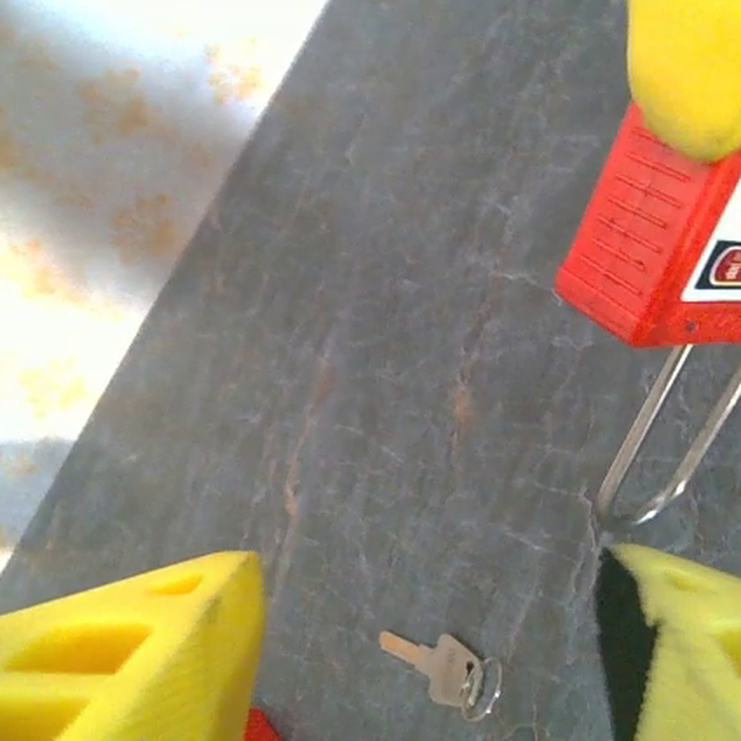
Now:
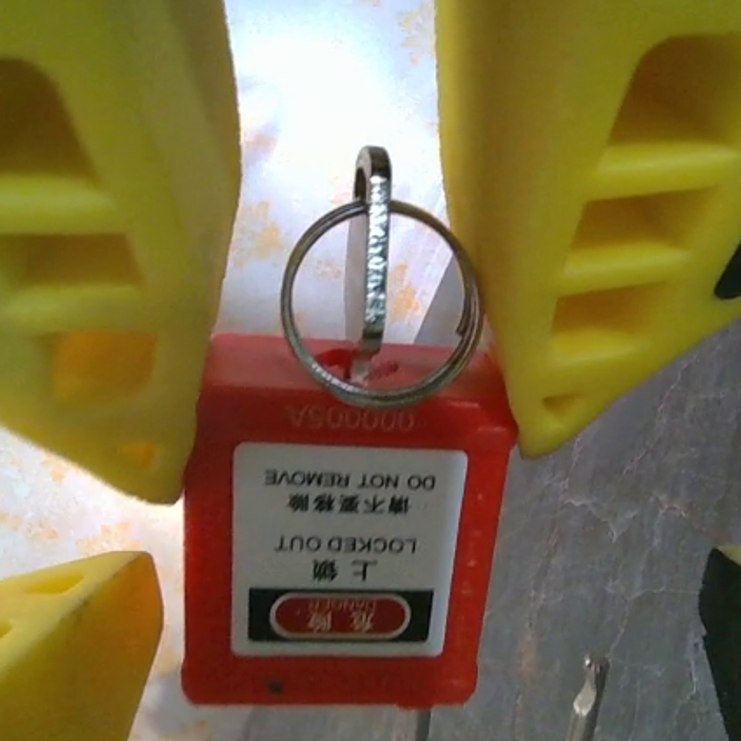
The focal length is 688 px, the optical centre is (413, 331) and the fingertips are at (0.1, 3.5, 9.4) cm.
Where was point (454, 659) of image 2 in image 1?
out of view
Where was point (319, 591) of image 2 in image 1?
out of view
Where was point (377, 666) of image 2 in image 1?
[740, 308]
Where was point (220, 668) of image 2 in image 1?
[667, 312]
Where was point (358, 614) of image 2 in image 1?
out of view
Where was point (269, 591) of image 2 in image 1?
[724, 244]
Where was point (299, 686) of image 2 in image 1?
[701, 325]
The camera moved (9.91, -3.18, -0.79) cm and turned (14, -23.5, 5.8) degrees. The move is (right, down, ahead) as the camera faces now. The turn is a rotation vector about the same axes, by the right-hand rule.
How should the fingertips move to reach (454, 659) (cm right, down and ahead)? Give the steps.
Match in image 1: out of view, so can't triangulate
Depth ≈ 8.9 cm
Right of the camera = (x − centre x) × depth ÷ focal length = (454 − 413) × 8.9 ÷ 688 = 0.5 cm
Down from the camera = (y − centre y) × depth ÷ focal length = (659 − 331) × 8.9 ÷ 688 = 4.2 cm
From the fingertips = (right, down, depth) − fingertips = (0.5, 4.2, 8.9) − (0.1, 3.5, 9.4) = (0.4, 0.7, -0.5) cm
Between the fingers? yes
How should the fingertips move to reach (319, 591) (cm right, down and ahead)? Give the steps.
Match in image 1: out of view, so can't triangulate
Depth ≈ 8.3 cm
Right of the camera = (x − centre x) × depth ÷ focal length = (319 − 413) × 8.3 ÷ 688 = -1.1 cm
Down from the camera = (y − centre y) × depth ÷ focal length = (591 − 331) × 8.3 ÷ 688 = 3.1 cm
From the fingertips = (right, down, depth) − fingertips = (-1.1, 3.1, 8.3) − (0.1, 3.5, 9.4) = (-1.2, -0.4, -1.1) cm
Between the fingers? yes
